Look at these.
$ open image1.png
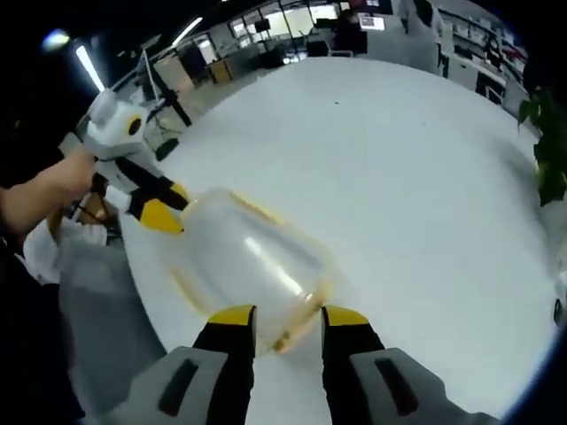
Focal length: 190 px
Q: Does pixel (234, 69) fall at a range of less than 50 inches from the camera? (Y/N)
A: N
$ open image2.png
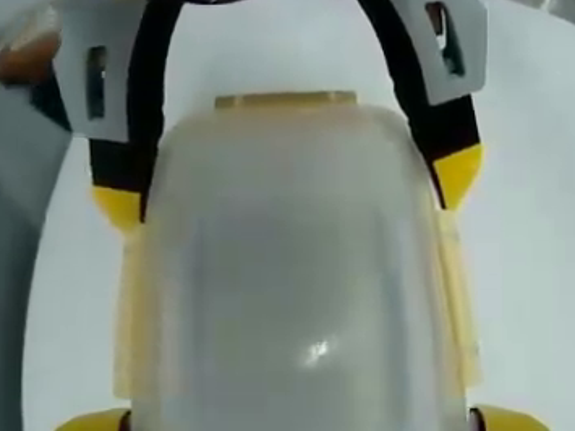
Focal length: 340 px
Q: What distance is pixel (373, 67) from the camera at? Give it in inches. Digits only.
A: 10.3
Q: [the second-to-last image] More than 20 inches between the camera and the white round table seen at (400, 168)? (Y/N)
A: N
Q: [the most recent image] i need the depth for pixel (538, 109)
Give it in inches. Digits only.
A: 9.7
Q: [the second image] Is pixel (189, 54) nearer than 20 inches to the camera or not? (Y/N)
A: Y
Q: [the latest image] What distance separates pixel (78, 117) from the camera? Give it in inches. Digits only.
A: 3.6
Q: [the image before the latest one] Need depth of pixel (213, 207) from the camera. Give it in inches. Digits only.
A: 12.0
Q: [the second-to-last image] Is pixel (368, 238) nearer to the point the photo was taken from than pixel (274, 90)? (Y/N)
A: Y
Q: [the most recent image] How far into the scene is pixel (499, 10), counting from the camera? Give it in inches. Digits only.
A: 13.5
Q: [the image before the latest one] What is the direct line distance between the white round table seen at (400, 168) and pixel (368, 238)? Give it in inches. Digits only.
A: 5.2
